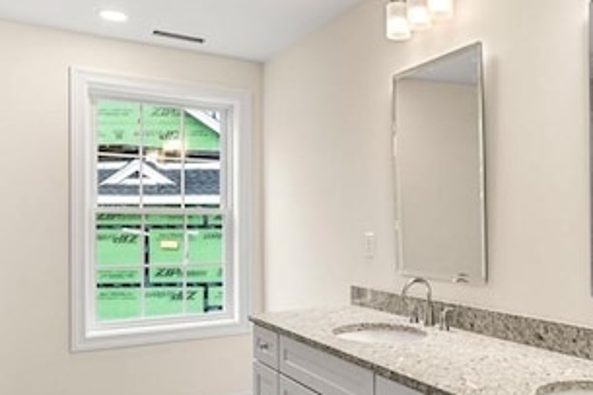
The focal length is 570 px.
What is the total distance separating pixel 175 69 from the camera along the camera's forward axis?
403 centimetres

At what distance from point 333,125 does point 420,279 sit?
3.93ft

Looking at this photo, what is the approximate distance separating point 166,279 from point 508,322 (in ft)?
8.61

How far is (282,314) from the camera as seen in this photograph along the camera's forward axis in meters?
2.70

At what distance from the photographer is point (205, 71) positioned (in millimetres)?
4119

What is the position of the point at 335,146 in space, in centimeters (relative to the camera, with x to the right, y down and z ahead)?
(24, -28, 327)

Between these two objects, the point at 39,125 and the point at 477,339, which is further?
the point at 39,125

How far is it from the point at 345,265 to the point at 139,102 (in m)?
1.82

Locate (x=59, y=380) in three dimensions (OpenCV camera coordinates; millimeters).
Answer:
(-1367, 1094, 3663)

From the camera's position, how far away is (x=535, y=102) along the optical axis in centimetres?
188

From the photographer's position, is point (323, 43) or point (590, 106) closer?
point (590, 106)

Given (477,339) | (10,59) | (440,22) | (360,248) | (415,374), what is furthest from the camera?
(10,59)

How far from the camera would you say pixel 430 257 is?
241cm

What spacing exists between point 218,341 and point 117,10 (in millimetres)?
2139

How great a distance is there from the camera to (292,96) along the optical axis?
380 centimetres

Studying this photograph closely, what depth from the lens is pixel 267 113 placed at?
417 cm

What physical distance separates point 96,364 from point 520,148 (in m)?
2.94

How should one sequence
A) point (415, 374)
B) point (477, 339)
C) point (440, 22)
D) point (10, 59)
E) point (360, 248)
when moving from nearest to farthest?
point (415, 374) → point (477, 339) → point (440, 22) → point (360, 248) → point (10, 59)

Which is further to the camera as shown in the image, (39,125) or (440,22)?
(39,125)

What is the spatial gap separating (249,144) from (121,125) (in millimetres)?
812

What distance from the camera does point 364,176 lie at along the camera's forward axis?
297cm

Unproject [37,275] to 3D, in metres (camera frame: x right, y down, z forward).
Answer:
(-1.46, 0.47, 3.66)

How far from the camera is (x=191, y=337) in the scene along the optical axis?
3.96m
